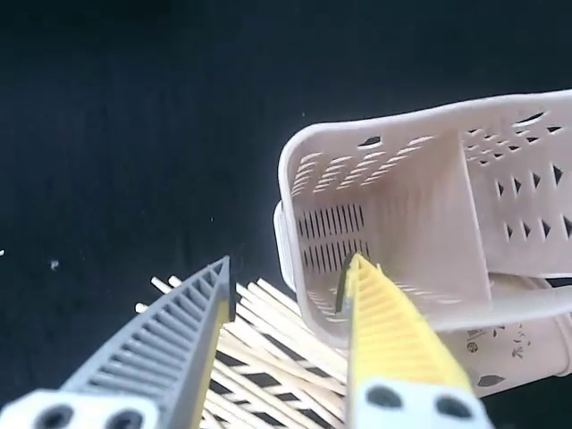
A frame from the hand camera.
Tell me how far into the scene the chopsticks at (269, 358) sits, measured from the camera.
a. 109.4 centimetres b. 27.3 centimetres c. 43.3 centimetres d. 68.8 centimetres
b
Tell me how far into the scene the spot at pixel (90, 322) sits, measured from the camera.
a. 53.0 centimetres b. 28.3 centimetres c. 15.1 centimetres
b
Tell me how far into the scene the spot at pixel (24, 354) sits, measured from the camera.
a. 180.7 centimetres b. 96.9 centimetres c. 27.9 centimetres d. 52.0 centimetres
c
Tell me how far into the scene the spot at pixel (114, 342) sits, measured from the camera.
a. 39.5 centimetres b. 18.9 centimetres c. 9.1 centimetres
c
